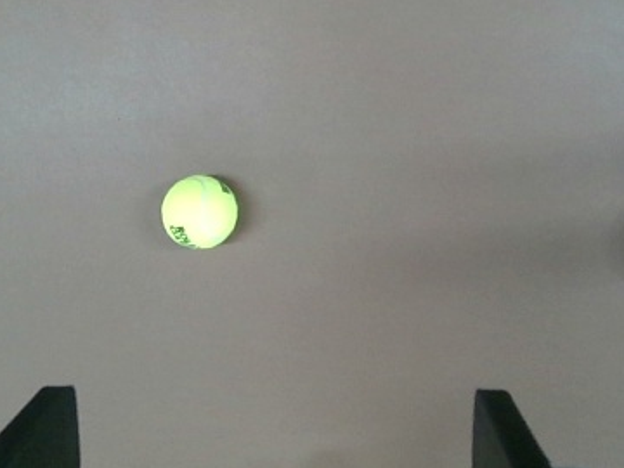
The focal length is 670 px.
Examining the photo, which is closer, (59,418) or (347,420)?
(59,418)

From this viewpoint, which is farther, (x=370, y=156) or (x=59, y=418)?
(x=370, y=156)

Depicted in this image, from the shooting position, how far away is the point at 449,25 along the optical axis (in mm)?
618

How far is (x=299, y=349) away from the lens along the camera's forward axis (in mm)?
676

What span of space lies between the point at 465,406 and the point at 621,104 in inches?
13.06

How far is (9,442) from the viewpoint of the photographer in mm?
130

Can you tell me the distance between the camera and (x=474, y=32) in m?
0.619

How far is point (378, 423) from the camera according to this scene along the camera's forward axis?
0.688 m

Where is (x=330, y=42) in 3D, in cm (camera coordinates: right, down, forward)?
(1.7, -18.1, 62.2)

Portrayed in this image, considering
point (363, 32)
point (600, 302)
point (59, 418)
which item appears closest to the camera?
point (59, 418)

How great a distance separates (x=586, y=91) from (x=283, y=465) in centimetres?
47.4

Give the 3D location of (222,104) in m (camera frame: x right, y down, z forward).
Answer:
(-0.085, -0.124, 0.634)

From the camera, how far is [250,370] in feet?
2.231

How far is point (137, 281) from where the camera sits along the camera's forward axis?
26.19 inches

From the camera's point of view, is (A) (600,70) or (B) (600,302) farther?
(B) (600,302)

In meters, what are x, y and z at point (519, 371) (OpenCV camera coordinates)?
(0.205, 0.135, 0.677)

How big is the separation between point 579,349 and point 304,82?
1.238ft

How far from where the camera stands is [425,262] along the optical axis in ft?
2.161

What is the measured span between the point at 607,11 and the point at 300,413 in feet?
1.608

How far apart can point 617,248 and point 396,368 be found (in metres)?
0.247

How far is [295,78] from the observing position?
62.9 centimetres

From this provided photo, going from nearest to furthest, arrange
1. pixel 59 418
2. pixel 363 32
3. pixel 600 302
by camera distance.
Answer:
pixel 59 418 → pixel 363 32 → pixel 600 302

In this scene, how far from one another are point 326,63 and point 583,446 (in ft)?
1.508
